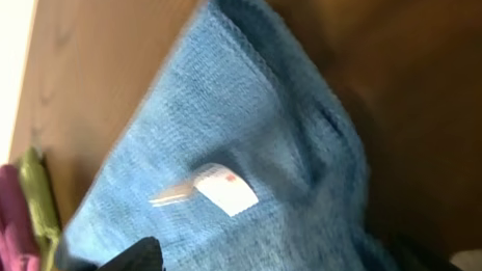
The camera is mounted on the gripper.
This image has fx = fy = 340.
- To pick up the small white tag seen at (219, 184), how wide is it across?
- 0.022 m
